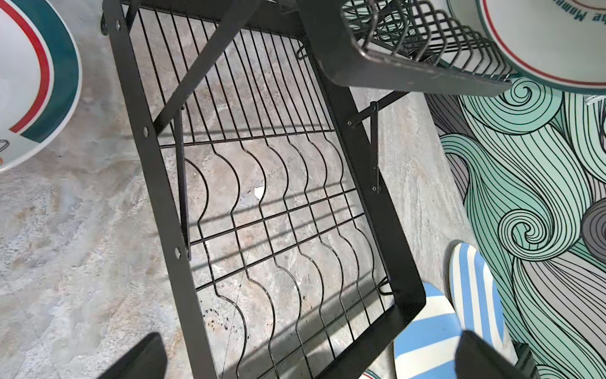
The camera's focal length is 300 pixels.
**what is distance of the spot at pixel (416, 250) to the camera
No need to be exact. Tell me briefly.**
Somewhere near 53 centimeters.

**From the camera's point of view, which is nearer: the spot at pixel (177, 321) or the spot at pixel (526, 145)? Tell me briefly.**
Looks like the spot at pixel (177, 321).

**What's the range from the camera to the spot at pixel (205, 265)? No need to be exact. Tell me briefly.**
29 centimeters or so.

**Does the spot at pixel (424, 111) lie farther from the camera than the spot at pixel (255, 192)? Answer yes or no.**
yes

**Tell me the distance from the viewpoint to the spot at pixel (35, 123). No need to be exact. Tell me briefly.**
Roughly 23 centimeters from the viewpoint.

